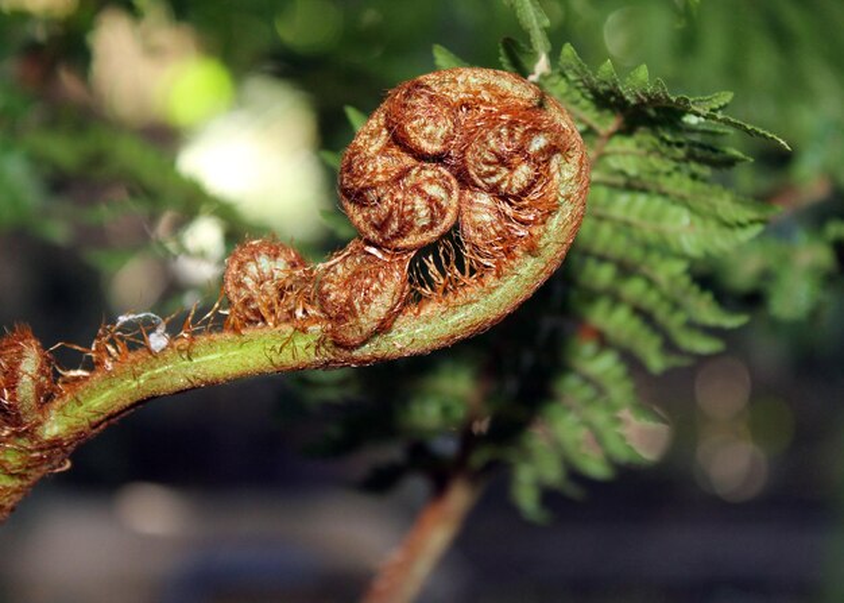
the small coiled bud at 360,292 range from camera (mm) = 283
sensor-to-spot at 370,343 distance (mm) = 284
farther item, the spot at 410,176 vs the spot at 472,424 = spot at 472,424
camera depth of the spot at 349,263 (mm) = 288
